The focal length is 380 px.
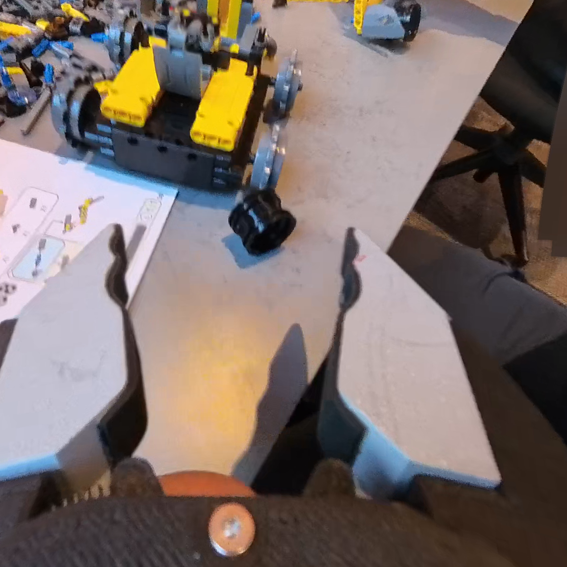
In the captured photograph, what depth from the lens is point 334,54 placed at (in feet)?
1.092

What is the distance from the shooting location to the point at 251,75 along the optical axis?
0.220 meters

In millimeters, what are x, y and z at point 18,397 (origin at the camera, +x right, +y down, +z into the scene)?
(-49, 21, 66)

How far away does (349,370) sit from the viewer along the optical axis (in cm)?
8.0

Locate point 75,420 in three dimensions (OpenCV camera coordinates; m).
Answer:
(-0.037, 0.024, 0.064)

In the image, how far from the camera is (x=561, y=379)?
277 millimetres

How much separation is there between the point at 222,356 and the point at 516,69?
1047 millimetres

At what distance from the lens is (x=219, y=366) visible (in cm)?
17.4

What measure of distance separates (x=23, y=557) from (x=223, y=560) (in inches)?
0.97

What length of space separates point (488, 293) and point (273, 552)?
1.254 feet

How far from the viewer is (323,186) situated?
24.8 cm

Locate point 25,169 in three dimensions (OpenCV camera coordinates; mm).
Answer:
(-145, -64, 195)

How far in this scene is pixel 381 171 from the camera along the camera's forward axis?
0.886 ft

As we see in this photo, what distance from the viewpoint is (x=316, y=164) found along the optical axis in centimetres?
25.7

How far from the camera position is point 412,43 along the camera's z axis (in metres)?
0.375
